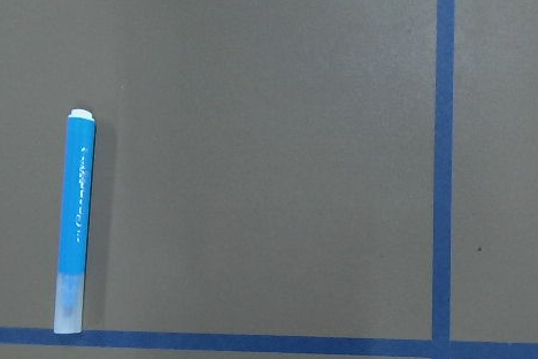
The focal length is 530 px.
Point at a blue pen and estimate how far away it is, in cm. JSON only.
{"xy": [82, 124], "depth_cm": 31.5}
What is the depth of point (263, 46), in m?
0.318
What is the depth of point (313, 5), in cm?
31.6
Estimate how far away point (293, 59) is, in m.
0.316
